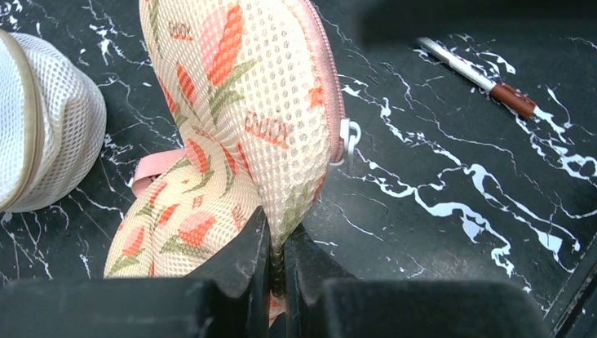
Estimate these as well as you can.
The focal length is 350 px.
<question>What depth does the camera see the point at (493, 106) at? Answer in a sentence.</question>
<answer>The camera is 337 millimetres from the point at (493, 106).</answer>
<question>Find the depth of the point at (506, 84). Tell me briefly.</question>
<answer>Estimated at 344 millimetres.</answer>
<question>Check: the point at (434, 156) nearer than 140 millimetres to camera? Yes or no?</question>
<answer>No</answer>
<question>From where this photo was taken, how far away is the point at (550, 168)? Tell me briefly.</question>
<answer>Close to 315 millimetres.</answer>
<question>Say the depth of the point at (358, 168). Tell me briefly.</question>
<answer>Roughly 323 millimetres.</answer>
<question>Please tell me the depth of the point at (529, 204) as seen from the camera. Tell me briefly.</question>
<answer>Around 305 millimetres.</answer>
